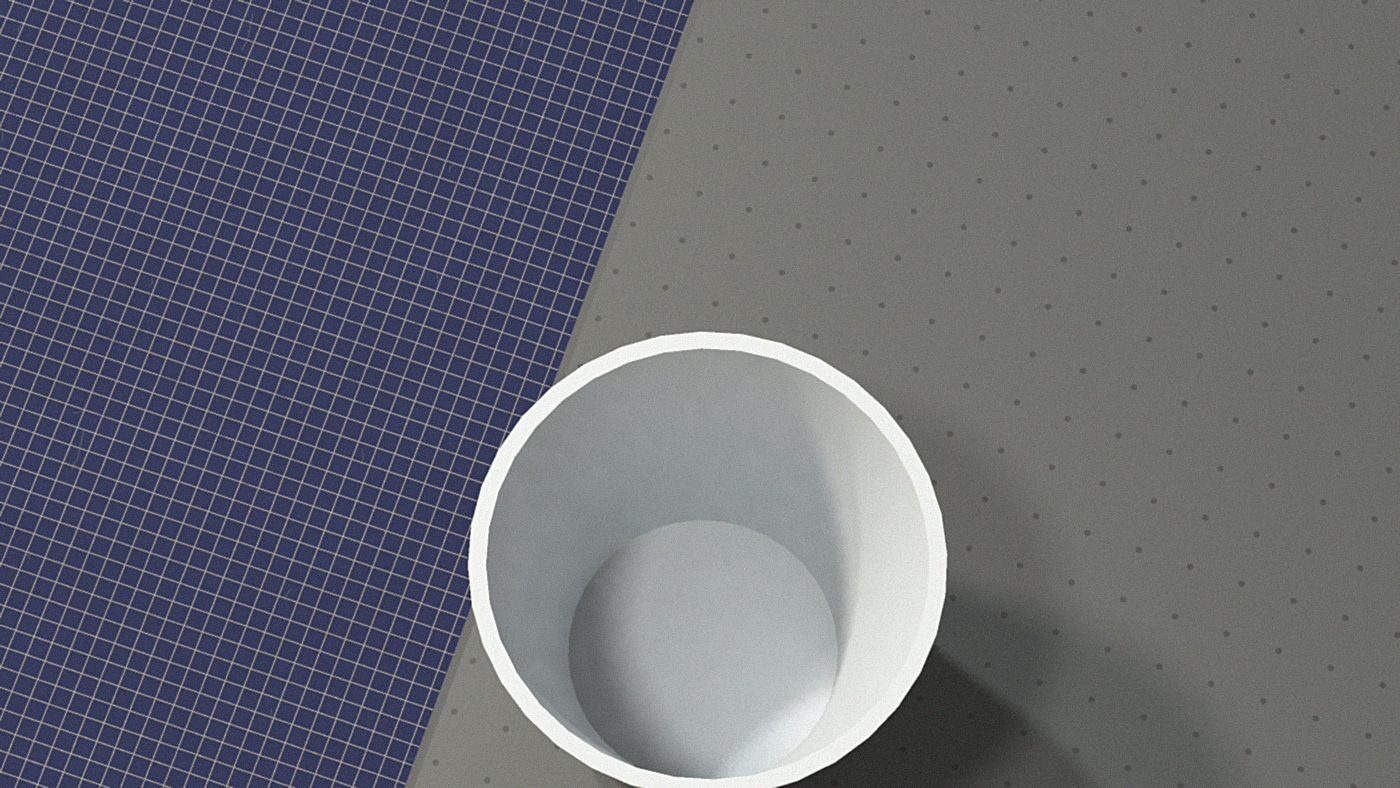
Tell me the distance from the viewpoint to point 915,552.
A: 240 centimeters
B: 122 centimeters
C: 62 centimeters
C
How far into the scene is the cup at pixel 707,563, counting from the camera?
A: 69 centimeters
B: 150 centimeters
A
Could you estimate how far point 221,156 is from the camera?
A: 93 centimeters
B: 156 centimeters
B
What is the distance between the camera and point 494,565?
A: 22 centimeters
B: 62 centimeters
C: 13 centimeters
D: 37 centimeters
B
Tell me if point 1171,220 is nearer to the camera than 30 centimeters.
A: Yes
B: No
B
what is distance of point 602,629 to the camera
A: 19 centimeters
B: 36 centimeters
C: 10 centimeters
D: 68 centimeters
D
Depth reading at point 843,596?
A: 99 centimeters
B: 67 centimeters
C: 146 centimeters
B
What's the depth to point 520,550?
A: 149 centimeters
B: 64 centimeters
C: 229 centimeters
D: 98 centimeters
B
